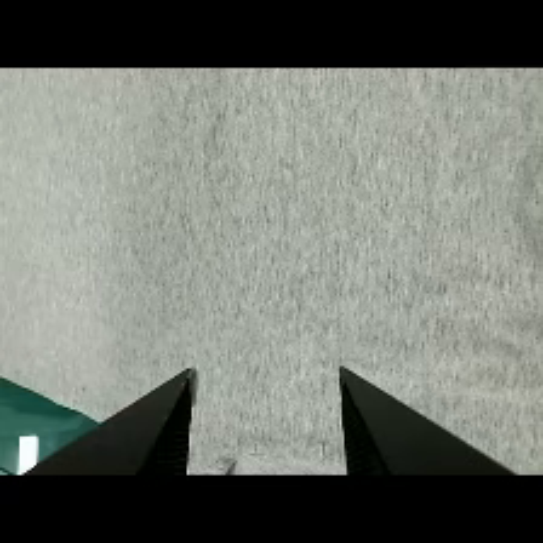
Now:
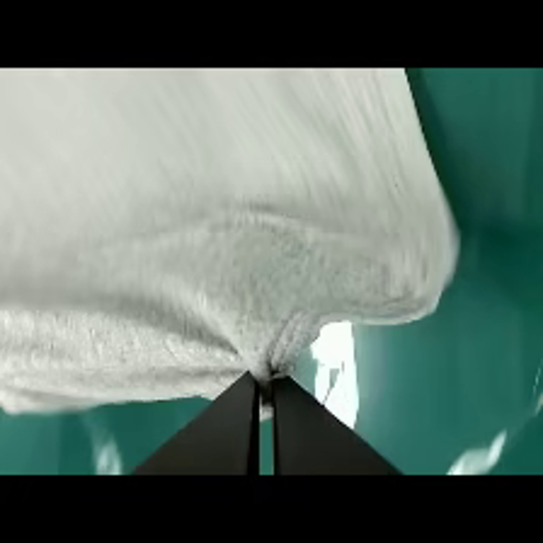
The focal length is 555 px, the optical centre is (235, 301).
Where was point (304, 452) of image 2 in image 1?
on the gripper
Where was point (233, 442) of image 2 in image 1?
on the gripper
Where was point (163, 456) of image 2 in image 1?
on the gripper
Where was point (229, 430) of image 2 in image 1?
on the gripper
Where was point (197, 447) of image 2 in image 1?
on the gripper
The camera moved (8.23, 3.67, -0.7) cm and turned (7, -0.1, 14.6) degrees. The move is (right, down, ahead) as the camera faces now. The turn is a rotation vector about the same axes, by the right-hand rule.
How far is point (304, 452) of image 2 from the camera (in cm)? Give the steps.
In image 1: it moves with the camera, so can't triangulate
Depth by eye ≈ 11.7 cm
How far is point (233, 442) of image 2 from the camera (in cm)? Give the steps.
In image 1: it moves with the camera, so can't triangulate
Depth by eye ≈ 11.6 cm
